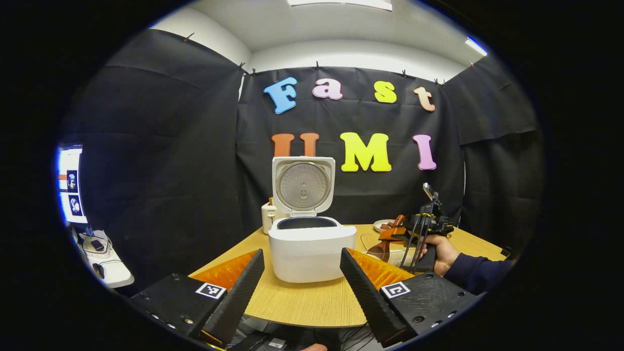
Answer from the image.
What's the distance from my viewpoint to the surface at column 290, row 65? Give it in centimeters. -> Somewhere near 103.2 centimeters.
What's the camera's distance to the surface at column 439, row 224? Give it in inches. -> Approximately 10.7 inches.
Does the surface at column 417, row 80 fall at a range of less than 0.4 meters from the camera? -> No.
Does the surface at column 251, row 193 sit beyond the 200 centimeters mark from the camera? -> No.
